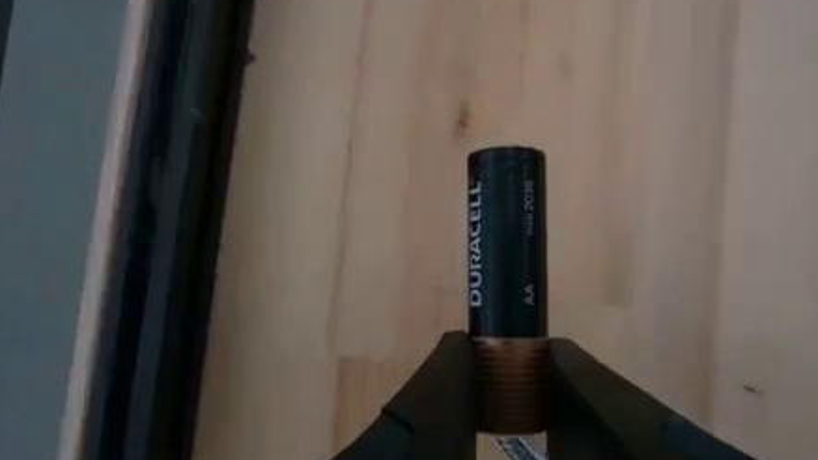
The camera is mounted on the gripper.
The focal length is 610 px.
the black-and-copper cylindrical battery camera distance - 9.9 centimetres
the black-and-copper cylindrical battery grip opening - 1.3 centimetres
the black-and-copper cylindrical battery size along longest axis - 4.6 centimetres
